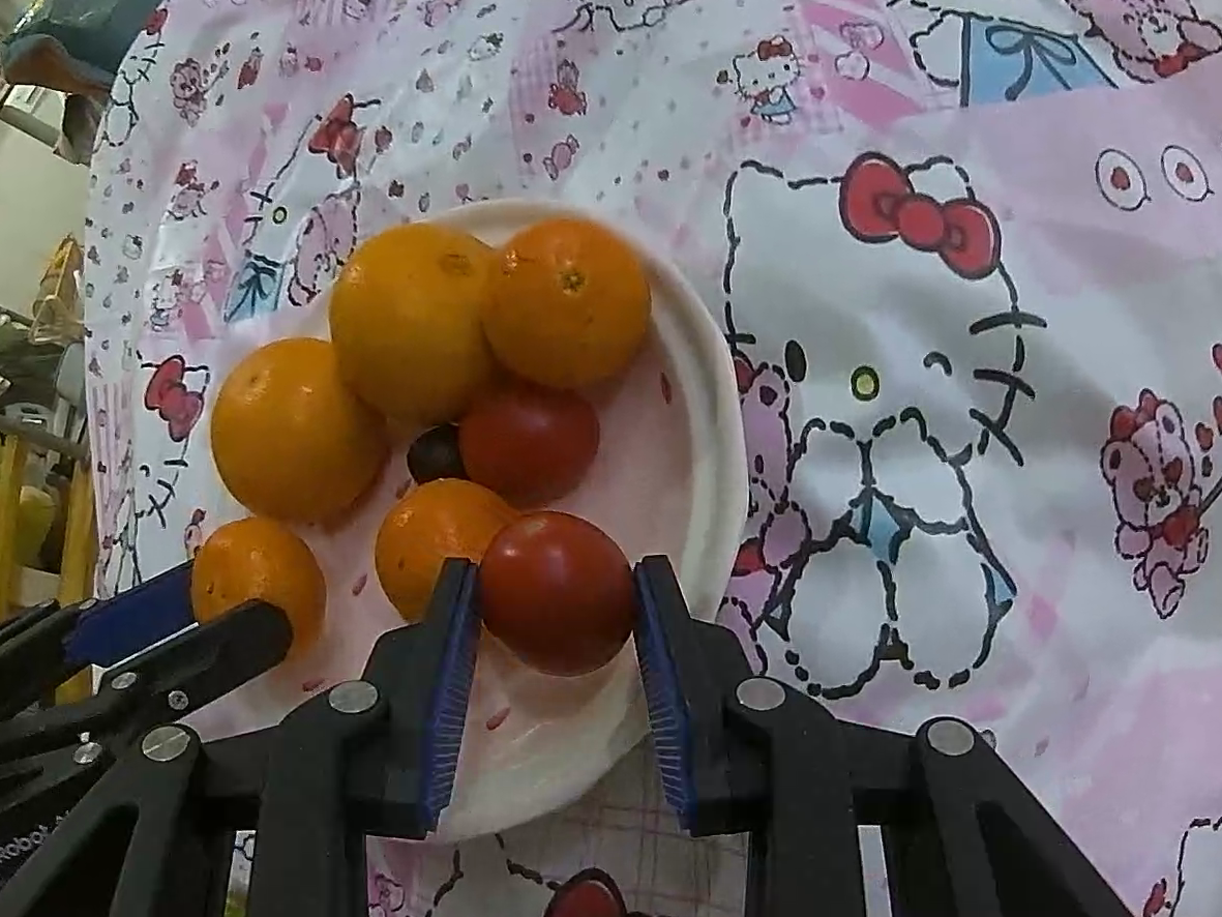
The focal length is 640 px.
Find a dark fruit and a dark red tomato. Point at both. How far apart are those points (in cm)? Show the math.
Dark fruit: pixel (435, 452), depth ≈ 18.6 cm
Dark red tomato: pixel (556, 584), depth ≈ 10.6 cm
Gap in the image plane ≈ 4.0 cm
Depth gap = 18.6 - 10.6 = 8.0 cm
Straight-line distance = √(gap in the image plane² + depth gap²) = √(4.0² + 8.0²) = 8.9 cm
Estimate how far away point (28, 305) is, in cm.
170.0
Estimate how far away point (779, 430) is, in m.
0.143
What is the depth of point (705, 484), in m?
0.140
